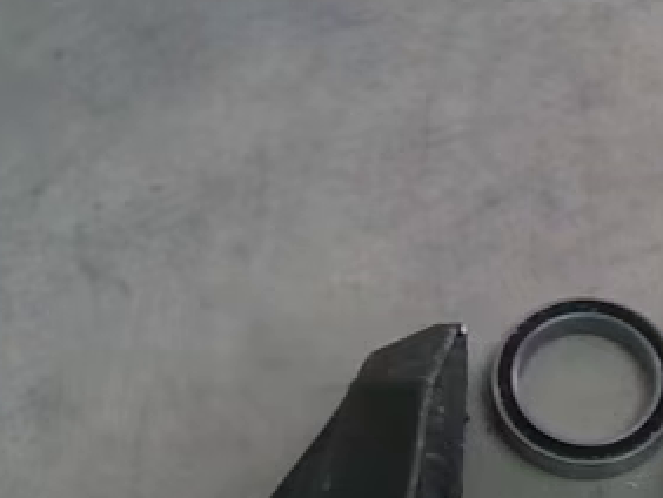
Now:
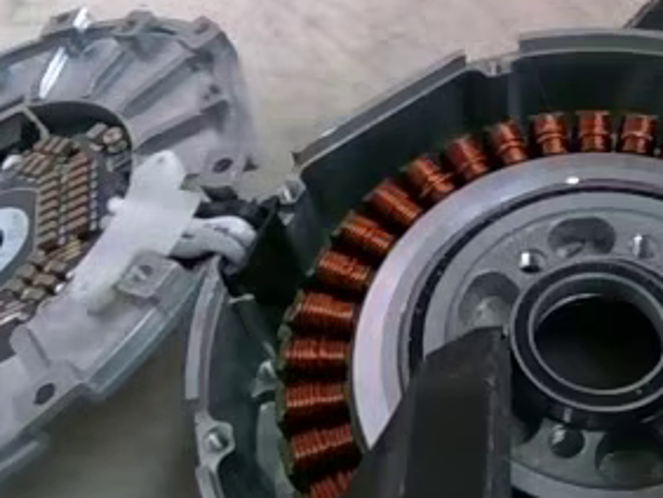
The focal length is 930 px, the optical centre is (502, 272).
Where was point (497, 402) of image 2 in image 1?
on the gripper
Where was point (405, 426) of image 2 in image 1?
on the gripper
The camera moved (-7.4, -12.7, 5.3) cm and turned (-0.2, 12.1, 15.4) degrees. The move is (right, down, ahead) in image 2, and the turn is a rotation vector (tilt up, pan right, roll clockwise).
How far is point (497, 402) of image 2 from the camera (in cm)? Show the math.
Same point in image 1: it moves with the camera, so can't triangulate
Estimated depth ≈ 8.2 cm
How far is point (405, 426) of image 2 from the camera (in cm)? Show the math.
Same point in image 1: it moves with the camera, so can't triangulate
Estimated depth ≈ 7.7 cm
